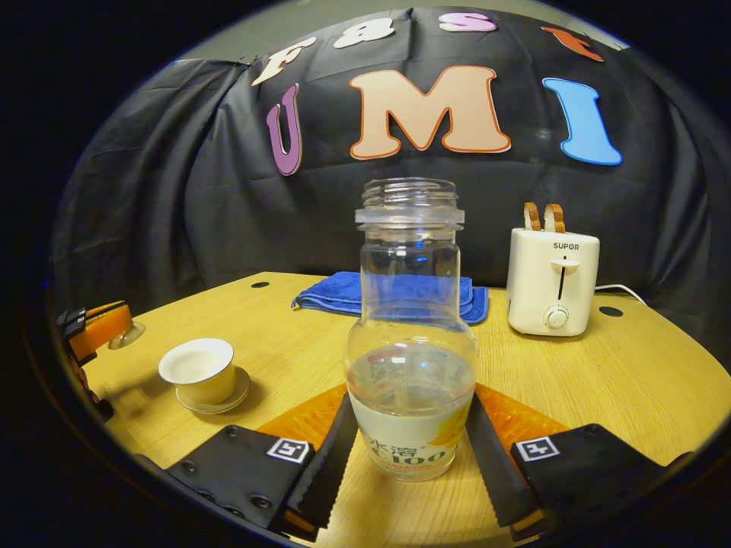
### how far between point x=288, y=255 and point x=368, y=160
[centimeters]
Approx. 40.1 cm.

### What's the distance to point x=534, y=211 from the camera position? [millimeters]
Approx. 301 mm.

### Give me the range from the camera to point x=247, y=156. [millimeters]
Approx. 698 mm.

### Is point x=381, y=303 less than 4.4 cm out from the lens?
No.

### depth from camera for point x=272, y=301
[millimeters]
Approx. 536 mm.

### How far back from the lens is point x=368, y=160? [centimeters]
Approx. 53.1 cm.

